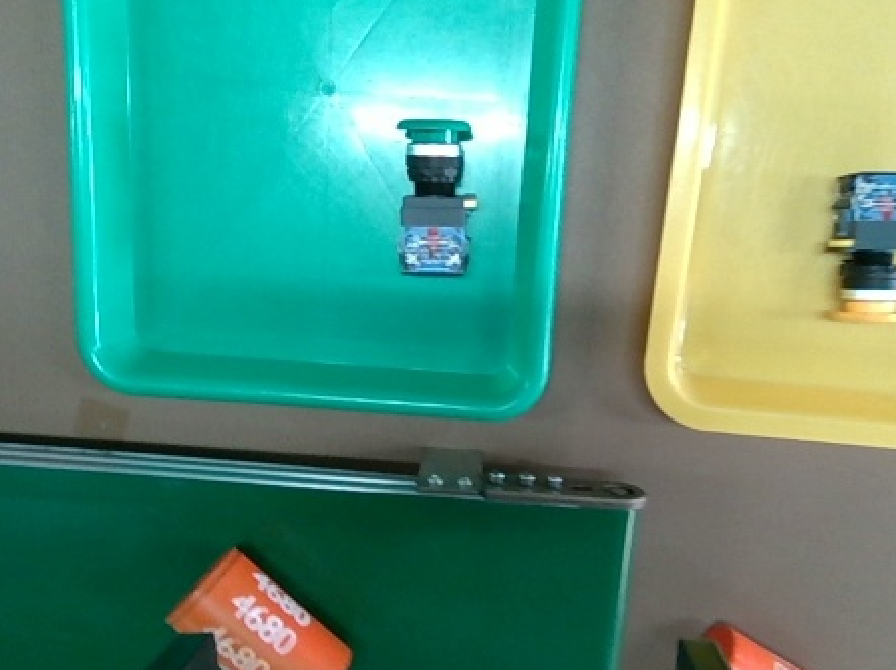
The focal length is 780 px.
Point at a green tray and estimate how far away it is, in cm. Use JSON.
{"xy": [256, 31], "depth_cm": 40.3}
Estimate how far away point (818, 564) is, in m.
0.47
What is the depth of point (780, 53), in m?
0.41
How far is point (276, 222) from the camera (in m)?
0.42
